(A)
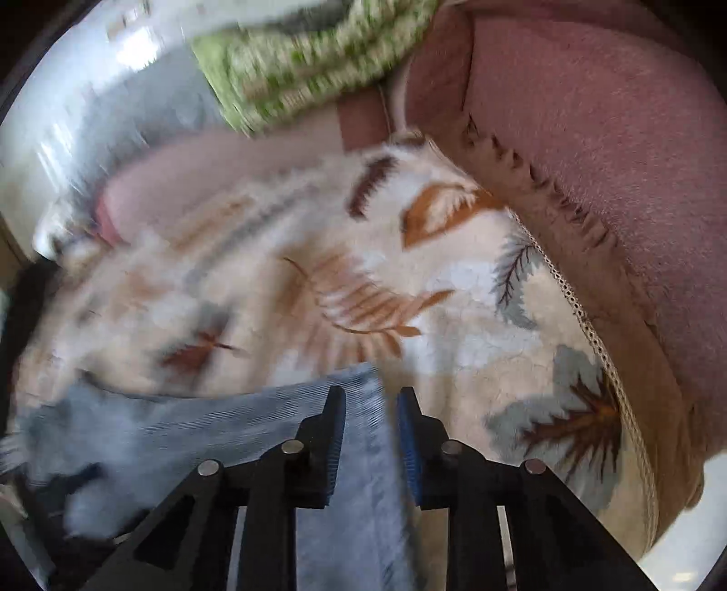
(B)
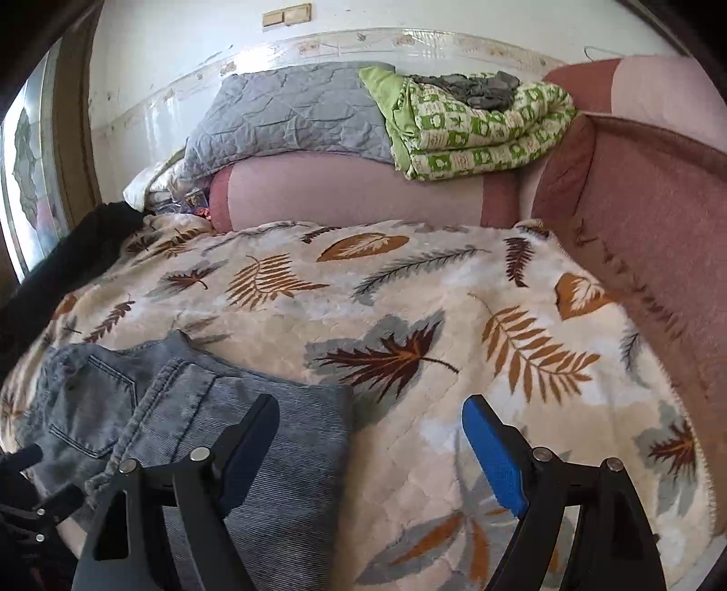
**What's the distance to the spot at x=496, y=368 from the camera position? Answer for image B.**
Roughly 25.1 centimetres.

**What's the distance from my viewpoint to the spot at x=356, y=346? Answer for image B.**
Estimated at 28.5 centimetres.

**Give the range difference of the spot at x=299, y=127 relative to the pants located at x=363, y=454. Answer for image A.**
I'd say 28.0 centimetres.

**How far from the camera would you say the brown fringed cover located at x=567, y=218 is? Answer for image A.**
Close to 27.7 centimetres.

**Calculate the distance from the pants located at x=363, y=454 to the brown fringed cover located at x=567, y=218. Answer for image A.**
That's roughly 35.8 centimetres.

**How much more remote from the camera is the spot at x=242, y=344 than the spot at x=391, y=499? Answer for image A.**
It's 9.4 centimetres farther away.

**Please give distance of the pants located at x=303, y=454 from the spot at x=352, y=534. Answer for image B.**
That's roughly 6.7 centimetres.

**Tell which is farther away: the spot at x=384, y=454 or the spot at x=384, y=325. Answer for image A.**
The spot at x=384, y=325 is further.

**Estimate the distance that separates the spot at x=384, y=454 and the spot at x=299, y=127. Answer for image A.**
roughly 56.2 centimetres

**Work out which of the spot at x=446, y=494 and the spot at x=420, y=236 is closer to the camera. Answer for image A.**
Looks like the spot at x=446, y=494.

